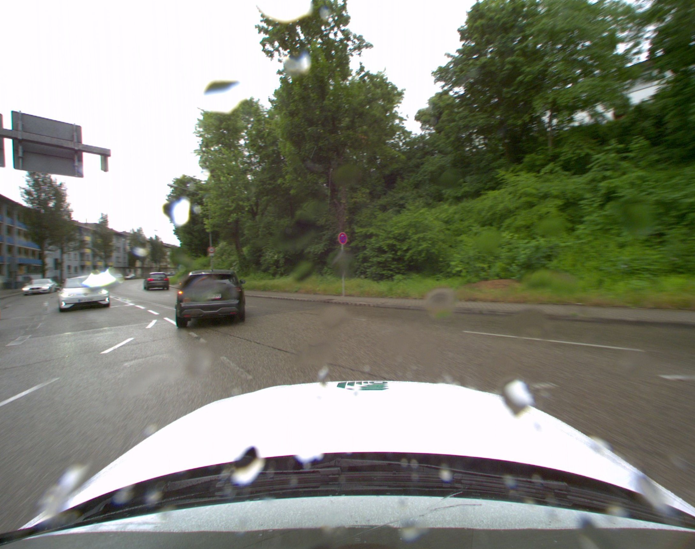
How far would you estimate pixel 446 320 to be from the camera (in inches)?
335

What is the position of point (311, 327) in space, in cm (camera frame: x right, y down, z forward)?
(-92, 134, 816)

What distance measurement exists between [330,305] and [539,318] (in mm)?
7978

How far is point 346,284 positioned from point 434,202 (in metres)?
15.0

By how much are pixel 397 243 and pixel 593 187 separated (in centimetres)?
1027

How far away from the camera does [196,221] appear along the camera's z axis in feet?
169

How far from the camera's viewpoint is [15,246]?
149 ft

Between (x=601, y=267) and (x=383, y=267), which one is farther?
(x=383, y=267)

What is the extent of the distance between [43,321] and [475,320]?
47.6 feet

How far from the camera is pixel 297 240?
83.7 ft

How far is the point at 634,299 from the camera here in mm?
8772

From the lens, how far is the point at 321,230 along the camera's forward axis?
2435 cm

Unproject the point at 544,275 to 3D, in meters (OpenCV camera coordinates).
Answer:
(8.33, 0.06, 12.81)

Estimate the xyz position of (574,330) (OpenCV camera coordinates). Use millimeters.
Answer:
(4987, 1209, 6677)

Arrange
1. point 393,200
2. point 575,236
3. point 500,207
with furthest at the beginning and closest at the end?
1. point 393,200
2. point 500,207
3. point 575,236

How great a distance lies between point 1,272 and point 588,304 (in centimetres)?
6597

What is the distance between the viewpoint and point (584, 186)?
48.7 feet

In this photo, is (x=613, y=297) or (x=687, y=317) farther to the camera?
(x=613, y=297)

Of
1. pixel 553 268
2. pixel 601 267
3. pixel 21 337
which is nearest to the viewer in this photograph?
pixel 21 337

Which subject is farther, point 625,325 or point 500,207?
point 500,207

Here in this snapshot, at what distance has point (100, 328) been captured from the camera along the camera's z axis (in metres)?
9.34

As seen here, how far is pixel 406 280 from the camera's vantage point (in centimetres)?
1614

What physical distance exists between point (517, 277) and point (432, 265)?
14.3 feet
